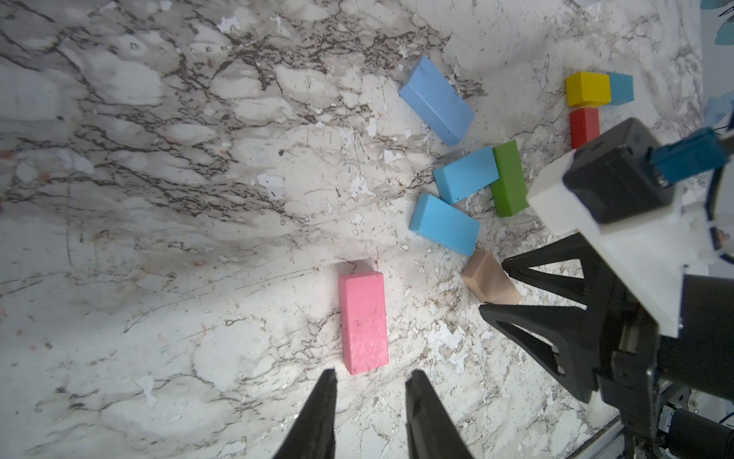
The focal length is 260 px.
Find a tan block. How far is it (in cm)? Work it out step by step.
Pixel: (486, 279)
Endpoints: (474, 295), (504, 271)
Size in pixels = sqrt((504 - 474)^2 + (295 - 271)^2) = 38 px
Physical size ≈ 3.3 cm
Distance = focal length * physical size / size in pixels = 260 * 3.3 / 38 = 22.6 cm
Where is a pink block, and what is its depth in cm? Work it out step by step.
Pixel: (364, 322)
Endpoints: (360, 273), (367, 370)
Size in pixels = sqrt((367 - 360)^2 + (370 - 273)^2) = 97 px
Physical size ≈ 6.2 cm
Distance = focal length * physical size / size in pixels = 260 * 6.2 / 97 = 16.6 cm
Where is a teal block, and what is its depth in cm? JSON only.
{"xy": [619, 88], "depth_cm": 31.3}
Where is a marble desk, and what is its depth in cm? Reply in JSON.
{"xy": [159, 191], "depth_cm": 13.9}
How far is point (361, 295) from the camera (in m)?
0.171
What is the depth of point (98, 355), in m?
0.129
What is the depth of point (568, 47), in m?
0.292
